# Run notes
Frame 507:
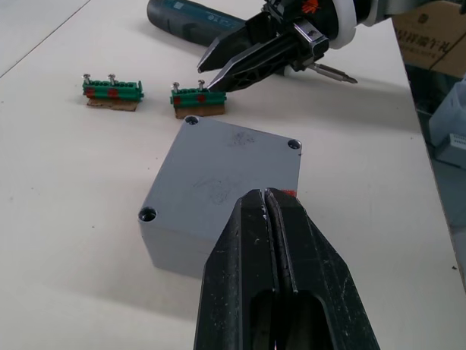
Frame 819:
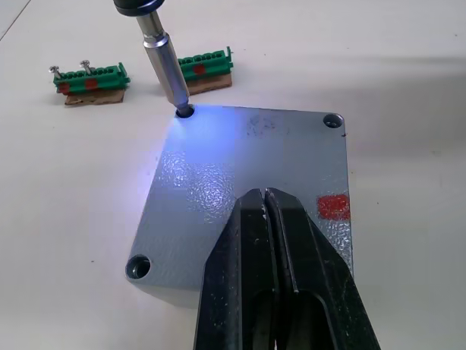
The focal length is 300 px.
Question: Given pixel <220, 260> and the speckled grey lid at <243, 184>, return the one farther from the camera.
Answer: The speckled grey lid at <243, 184> lies farther out.

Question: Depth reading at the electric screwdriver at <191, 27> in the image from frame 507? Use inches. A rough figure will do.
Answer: I'd say 12 in.

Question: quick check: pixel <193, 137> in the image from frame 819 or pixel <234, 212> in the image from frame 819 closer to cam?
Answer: Looks like pixel <234, 212> in the image from frame 819.

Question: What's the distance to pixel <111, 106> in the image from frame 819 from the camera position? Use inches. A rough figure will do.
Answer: That's 8 in.

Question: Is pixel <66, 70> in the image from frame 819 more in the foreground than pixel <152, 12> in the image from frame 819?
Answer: no

